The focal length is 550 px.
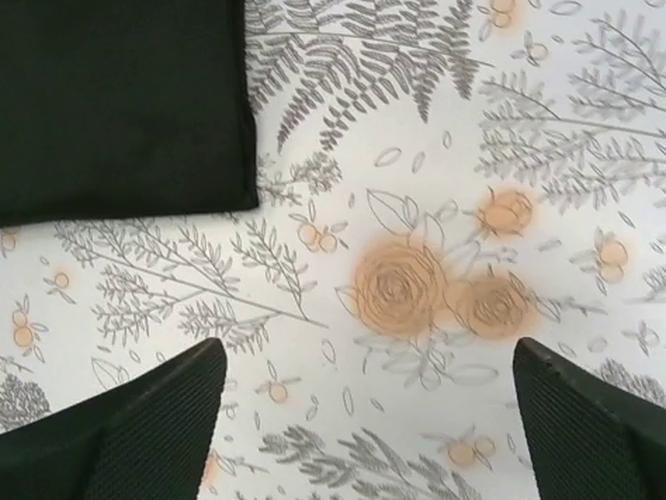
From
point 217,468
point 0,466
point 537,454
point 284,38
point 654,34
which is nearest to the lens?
point 0,466

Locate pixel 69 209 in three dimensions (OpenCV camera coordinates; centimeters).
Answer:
(-12.9, -1.9, 28.1)

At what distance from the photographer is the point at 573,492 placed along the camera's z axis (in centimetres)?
10.1

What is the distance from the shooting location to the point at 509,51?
0.726 feet

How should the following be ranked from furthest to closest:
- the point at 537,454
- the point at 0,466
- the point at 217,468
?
the point at 217,468
the point at 537,454
the point at 0,466

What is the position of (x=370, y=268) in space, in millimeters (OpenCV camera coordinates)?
(17, 9, 244)

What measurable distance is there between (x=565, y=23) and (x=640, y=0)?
27mm

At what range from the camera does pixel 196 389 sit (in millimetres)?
126

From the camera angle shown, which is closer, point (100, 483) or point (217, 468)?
point (100, 483)

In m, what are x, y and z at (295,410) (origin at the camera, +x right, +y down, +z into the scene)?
(-0.017, 0.076, 0.259)

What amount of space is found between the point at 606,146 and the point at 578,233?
0.035 meters

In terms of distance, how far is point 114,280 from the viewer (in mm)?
287

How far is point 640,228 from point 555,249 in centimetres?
3.3

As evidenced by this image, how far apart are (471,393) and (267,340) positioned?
0.097 m

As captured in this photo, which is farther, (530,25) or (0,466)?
(530,25)

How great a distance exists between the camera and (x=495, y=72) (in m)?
0.223

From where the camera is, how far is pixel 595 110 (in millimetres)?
212

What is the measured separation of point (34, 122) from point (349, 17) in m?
0.168

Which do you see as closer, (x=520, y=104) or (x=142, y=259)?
(x=520, y=104)

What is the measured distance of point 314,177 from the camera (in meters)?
0.250

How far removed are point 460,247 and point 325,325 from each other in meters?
0.070

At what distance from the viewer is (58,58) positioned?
11.15 inches

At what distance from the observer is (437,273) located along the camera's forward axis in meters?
0.234
